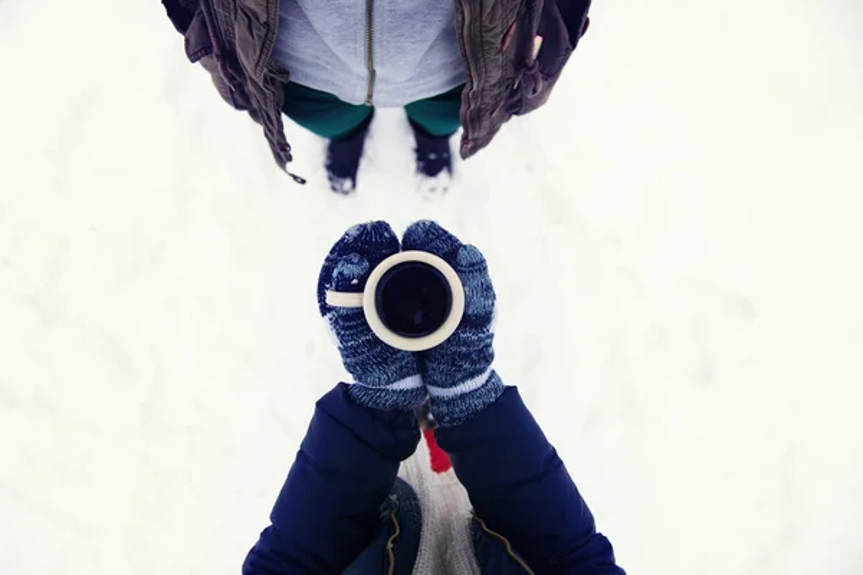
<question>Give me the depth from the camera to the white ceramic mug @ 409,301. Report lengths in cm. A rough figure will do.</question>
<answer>61 cm</answer>
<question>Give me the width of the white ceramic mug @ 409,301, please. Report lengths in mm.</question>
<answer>85 mm</answer>
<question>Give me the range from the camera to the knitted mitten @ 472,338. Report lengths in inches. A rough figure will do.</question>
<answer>25 in</answer>
